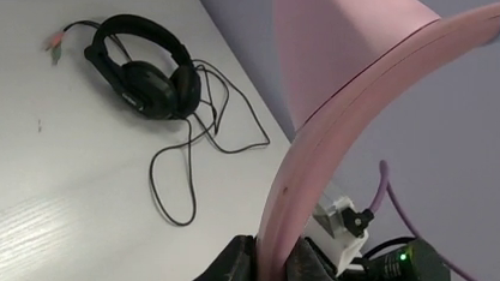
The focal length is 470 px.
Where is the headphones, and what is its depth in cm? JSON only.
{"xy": [156, 96], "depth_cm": 66.6}
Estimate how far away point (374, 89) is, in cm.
11.6
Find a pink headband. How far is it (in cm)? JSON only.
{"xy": [359, 40], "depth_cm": 12.0}
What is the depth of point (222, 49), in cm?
92.3
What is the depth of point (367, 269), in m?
0.447
